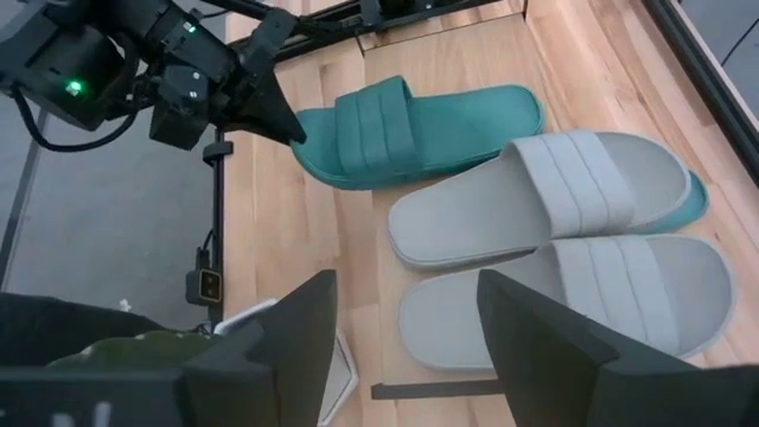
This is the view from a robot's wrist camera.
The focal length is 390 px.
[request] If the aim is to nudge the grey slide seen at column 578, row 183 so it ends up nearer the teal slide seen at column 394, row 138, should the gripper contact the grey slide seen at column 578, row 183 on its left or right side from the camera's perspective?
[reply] Right
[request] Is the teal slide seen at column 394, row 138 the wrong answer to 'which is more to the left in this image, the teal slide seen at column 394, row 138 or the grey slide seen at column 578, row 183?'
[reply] No
